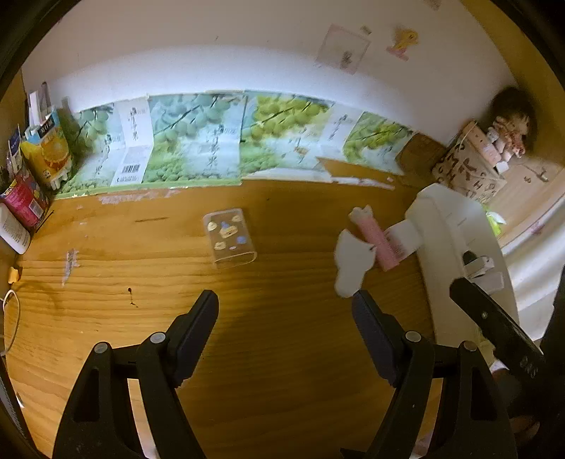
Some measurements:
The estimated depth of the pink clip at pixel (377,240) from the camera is 11 in.
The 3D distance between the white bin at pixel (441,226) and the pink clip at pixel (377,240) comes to 4 in.
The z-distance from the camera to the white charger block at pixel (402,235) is 12 in.
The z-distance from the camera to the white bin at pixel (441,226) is 10 in.
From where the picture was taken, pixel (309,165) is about 14 in away.
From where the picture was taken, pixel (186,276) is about 9 in away.
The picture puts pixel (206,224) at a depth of 9 in.
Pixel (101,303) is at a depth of 7 in.
